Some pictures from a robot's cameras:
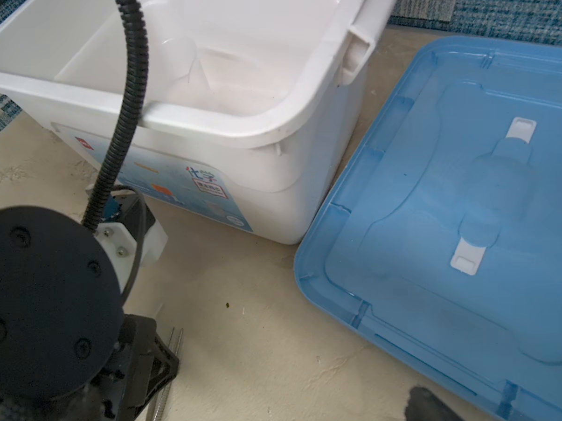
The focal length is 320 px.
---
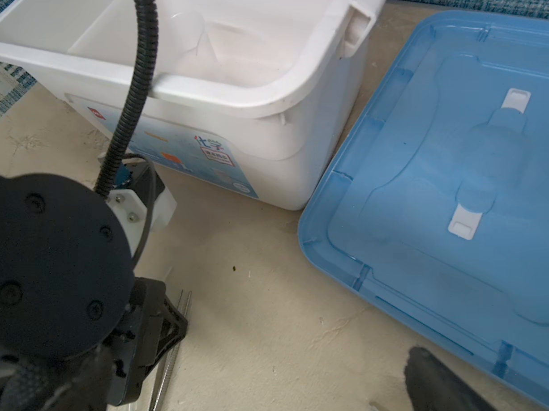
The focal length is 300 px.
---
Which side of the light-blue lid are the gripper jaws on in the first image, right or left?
left
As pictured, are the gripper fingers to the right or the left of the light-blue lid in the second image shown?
left
